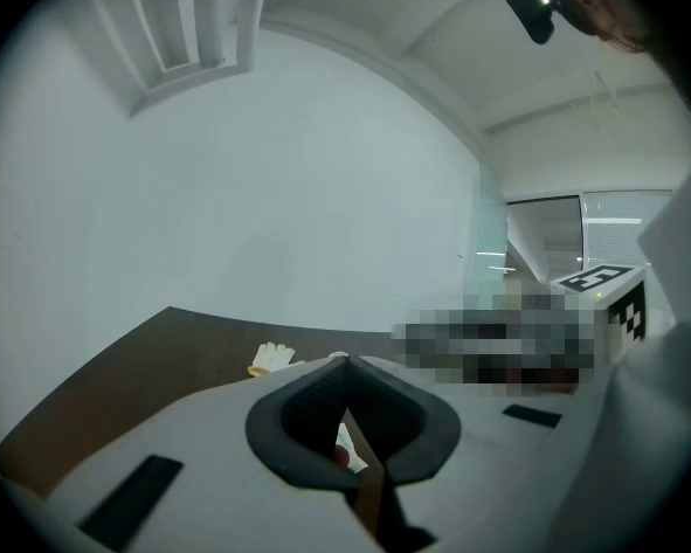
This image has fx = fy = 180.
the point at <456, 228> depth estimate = 1335 millimeters
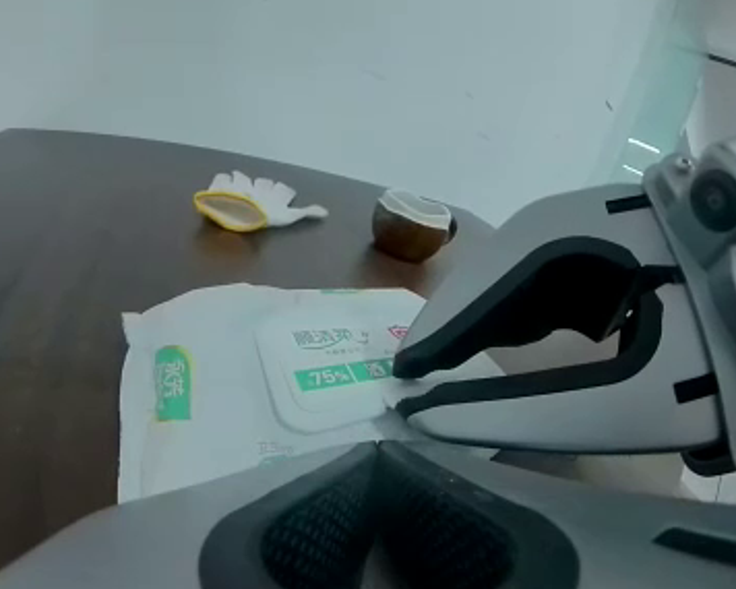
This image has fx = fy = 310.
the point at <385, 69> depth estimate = 642 millimeters
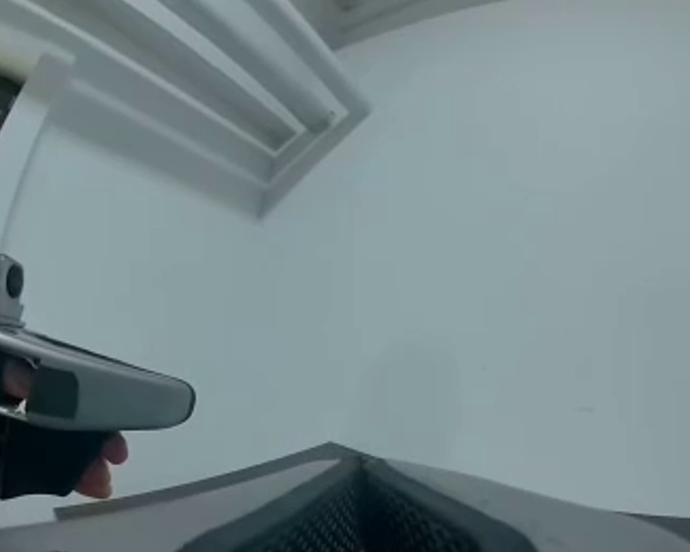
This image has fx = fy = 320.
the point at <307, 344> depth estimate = 1198 millimeters
